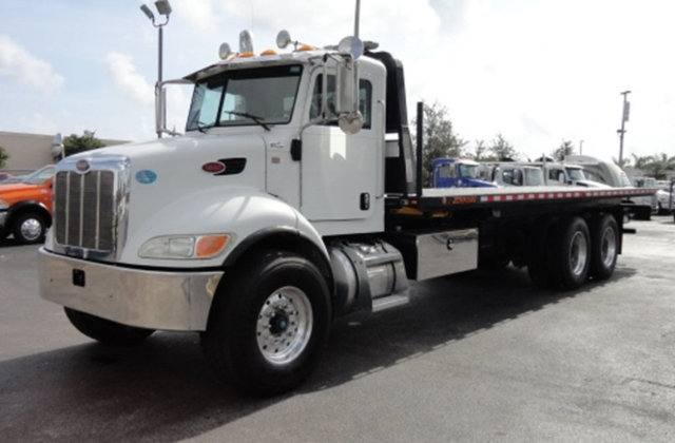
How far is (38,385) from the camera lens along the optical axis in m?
4.55

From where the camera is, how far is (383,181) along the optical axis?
229 inches

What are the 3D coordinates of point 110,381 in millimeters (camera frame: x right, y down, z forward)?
(-1829, 1285, 4645)

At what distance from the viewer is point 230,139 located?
4.69m

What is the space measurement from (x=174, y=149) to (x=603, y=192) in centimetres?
741

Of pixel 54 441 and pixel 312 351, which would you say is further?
pixel 312 351

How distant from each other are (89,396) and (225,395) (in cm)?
101

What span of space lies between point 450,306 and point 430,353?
226 cm

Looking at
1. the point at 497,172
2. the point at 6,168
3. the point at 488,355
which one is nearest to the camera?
the point at 488,355

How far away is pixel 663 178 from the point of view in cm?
5134

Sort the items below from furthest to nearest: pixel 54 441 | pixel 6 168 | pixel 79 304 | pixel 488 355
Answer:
pixel 6 168, pixel 488 355, pixel 79 304, pixel 54 441

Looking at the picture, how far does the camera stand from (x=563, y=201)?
27.9 feet

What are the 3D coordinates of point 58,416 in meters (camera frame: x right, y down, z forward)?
(-1.91, 1.33, 3.94)

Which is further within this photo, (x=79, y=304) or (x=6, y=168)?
(x=6, y=168)

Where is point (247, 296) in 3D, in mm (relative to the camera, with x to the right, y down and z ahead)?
(-642, 537, 4113)

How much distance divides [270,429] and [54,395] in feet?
5.85

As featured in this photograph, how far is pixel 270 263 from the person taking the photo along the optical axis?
4289mm

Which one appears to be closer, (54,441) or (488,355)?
(54,441)

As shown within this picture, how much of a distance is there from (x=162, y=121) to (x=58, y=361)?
2.47m

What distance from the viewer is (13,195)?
43.4ft

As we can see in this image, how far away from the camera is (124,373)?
4.82m

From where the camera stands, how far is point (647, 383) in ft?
15.4

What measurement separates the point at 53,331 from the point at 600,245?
8051 mm
